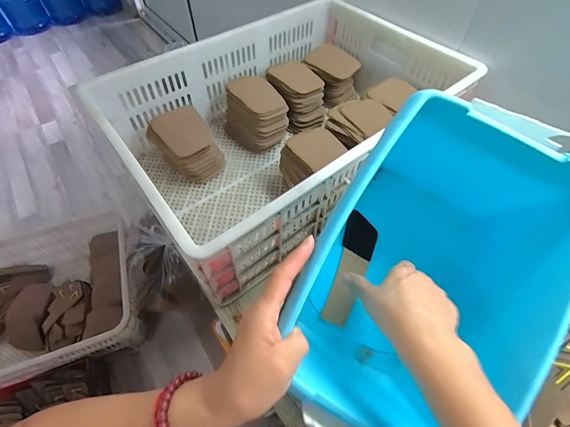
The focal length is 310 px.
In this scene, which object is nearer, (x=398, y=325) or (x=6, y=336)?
(x=398, y=325)

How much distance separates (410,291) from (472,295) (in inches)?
5.19

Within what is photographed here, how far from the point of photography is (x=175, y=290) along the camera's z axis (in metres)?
0.838

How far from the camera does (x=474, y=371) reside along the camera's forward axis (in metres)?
0.233

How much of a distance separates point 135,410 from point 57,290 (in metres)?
0.979

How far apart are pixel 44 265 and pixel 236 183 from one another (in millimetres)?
962

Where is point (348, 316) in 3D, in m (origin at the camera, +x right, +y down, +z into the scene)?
(0.087, 0.141, 0.425)

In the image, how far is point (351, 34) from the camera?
738 mm

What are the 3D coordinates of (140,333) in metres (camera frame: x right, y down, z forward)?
(-0.444, 0.369, 0.931)

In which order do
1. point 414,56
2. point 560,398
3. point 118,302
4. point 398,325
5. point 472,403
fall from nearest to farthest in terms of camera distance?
point 472,403 → point 398,325 → point 560,398 → point 414,56 → point 118,302

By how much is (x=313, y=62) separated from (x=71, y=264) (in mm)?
1129

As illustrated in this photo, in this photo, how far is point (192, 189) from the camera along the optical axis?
2.030 ft

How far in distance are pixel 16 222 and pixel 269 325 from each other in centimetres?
163.5

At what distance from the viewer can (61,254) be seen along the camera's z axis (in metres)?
1.107

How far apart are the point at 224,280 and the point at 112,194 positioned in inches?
50.96

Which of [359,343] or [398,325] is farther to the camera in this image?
[359,343]

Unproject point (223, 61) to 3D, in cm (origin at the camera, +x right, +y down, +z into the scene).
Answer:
(-13.5, -33.1, 65.5)

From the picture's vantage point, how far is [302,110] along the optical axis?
69.8cm

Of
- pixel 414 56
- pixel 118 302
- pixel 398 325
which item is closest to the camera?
pixel 398 325

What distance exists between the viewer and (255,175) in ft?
2.131

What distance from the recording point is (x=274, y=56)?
2.427 ft

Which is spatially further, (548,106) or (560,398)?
(548,106)

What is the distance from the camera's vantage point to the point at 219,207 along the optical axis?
1.958 feet
